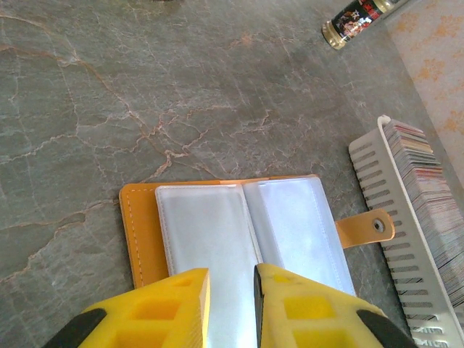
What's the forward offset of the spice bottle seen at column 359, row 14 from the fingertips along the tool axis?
The spice bottle seen at column 359, row 14 is 13.0 inches ahead.
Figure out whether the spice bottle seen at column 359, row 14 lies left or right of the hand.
Looks like right.
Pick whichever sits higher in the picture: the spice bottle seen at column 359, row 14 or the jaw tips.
The spice bottle seen at column 359, row 14 is higher in the picture.
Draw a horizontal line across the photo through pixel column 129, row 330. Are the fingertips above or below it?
The fingertips appear above pixel column 129, row 330 in the photo.
